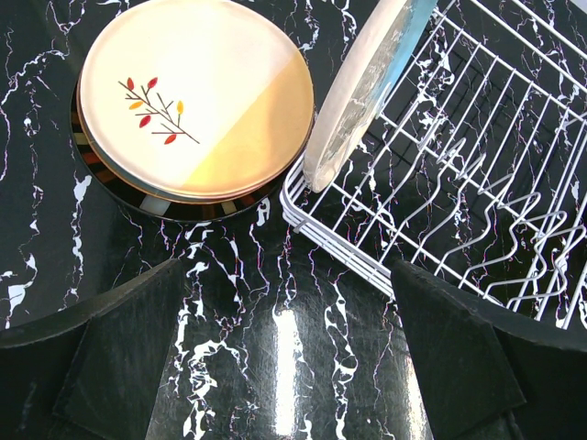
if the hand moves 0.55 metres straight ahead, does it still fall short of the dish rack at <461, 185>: No
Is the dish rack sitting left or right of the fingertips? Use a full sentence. To reach the dish rack, the hand has to go right.
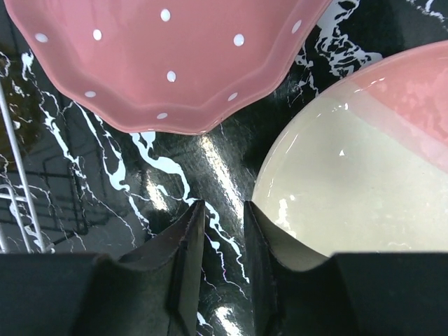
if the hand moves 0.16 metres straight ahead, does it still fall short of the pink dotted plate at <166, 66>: No
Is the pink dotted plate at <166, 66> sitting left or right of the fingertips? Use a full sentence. To reach the pink dotted plate at <166, 66>, the hand has to go left.
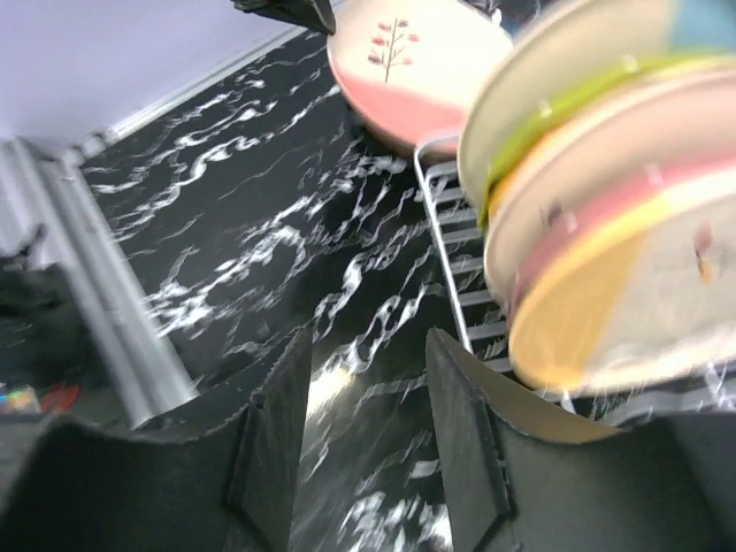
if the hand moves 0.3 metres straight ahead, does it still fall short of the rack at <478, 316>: No
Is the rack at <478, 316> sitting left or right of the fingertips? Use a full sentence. To reach the rack at <478, 316>, the hand has to go right.
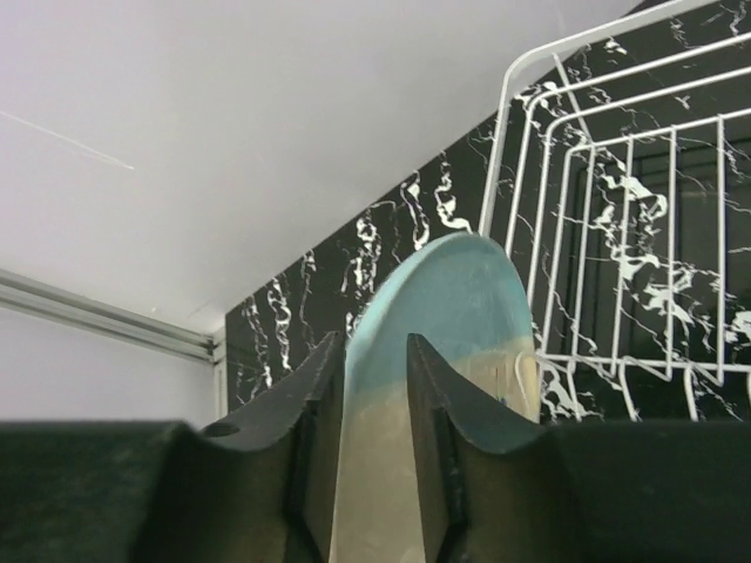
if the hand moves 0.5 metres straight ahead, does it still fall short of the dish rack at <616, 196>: No
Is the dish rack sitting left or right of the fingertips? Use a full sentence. To reach the dish rack, the hand has to go right.
